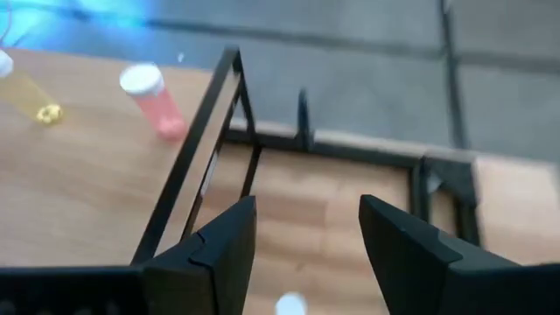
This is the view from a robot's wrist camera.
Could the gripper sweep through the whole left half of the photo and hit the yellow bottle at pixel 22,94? yes
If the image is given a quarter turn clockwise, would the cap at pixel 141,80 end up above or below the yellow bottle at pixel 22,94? below
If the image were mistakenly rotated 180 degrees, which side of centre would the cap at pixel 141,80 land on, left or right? right
